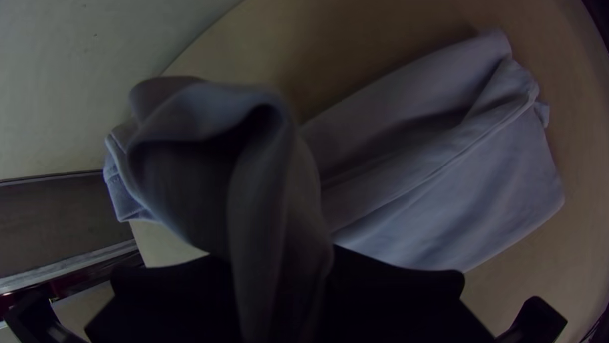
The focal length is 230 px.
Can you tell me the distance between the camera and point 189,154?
0.263ft

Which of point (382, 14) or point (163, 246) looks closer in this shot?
point (382, 14)

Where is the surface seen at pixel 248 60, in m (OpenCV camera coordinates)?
(-0.065, -0.134, 0.250)

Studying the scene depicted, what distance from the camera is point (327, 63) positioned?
0.218 meters

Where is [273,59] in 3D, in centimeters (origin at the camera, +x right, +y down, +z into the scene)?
(-3.3, -12.7, 23.8)

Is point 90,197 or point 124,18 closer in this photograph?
point 124,18

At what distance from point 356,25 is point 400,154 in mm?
142

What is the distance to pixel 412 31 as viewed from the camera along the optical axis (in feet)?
0.607

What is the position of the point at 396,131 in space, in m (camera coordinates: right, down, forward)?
(0.081, -0.036, 0.191)

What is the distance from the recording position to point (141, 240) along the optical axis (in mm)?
359

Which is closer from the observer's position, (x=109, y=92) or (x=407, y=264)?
(x=407, y=264)

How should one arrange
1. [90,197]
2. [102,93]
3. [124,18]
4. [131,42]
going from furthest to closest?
[90,197]
[102,93]
[131,42]
[124,18]

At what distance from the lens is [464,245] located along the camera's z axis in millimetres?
173

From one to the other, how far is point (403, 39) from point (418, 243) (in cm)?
19.3

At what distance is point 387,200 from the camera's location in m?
0.176

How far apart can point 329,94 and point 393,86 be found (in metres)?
0.064

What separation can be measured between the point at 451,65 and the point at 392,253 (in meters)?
0.179

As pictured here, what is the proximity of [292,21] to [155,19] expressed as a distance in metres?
0.178

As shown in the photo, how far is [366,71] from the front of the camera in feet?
0.671

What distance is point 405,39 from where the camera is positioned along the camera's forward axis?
0.189 metres

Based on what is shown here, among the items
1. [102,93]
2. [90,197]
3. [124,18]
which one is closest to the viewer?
[124,18]

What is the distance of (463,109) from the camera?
0.171 metres

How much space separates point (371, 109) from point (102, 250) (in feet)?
2.252
